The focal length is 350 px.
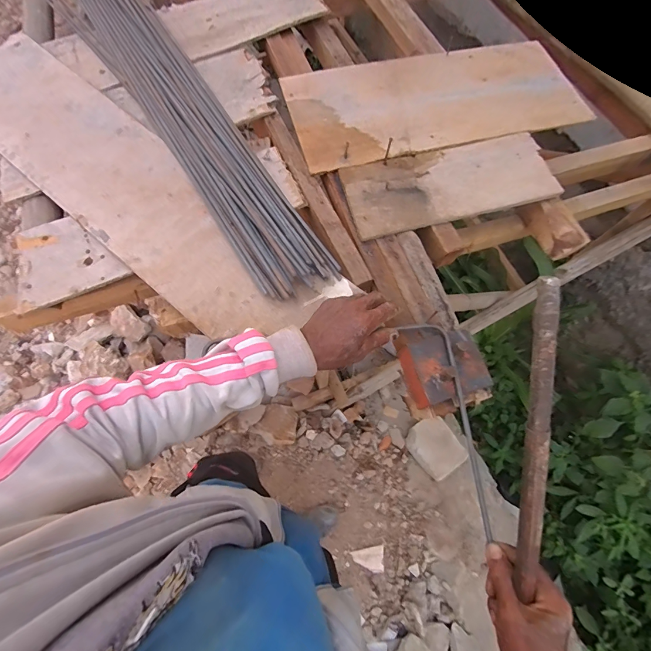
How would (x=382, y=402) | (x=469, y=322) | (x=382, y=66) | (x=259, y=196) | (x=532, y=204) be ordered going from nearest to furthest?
(x=259, y=196) < (x=532, y=204) < (x=382, y=66) < (x=469, y=322) < (x=382, y=402)

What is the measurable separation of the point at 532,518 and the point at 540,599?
0.097 m

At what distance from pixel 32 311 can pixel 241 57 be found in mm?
630

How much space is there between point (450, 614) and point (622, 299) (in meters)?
1.295

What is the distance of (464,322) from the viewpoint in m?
1.234

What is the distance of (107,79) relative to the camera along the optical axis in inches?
27.81

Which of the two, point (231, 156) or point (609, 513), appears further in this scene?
point (609, 513)

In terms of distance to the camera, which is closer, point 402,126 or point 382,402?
point 402,126

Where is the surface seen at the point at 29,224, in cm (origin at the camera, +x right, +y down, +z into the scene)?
(-50.5, -17.2, 59.1)

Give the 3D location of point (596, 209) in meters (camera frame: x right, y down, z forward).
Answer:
(0.544, -0.234, 0.698)

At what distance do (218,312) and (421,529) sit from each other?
4.126 feet

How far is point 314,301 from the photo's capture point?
0.523 metres

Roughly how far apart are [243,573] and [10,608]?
144 millimetres

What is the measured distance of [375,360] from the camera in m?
1.501

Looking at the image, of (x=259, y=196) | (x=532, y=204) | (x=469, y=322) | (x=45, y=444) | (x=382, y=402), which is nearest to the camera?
(x=45, y=444)

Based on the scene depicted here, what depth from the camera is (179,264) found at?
542 millimetres

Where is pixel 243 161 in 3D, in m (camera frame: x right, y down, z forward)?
(-0.142, -0.282, 0.597)

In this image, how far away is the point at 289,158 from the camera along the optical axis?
0.635 metres

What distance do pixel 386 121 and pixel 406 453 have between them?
3.778 feet

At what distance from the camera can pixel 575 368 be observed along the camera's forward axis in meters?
1.589

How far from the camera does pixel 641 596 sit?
55.14 inches

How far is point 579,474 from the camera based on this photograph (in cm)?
132.9

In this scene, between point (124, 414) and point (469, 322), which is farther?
point (469, 322)
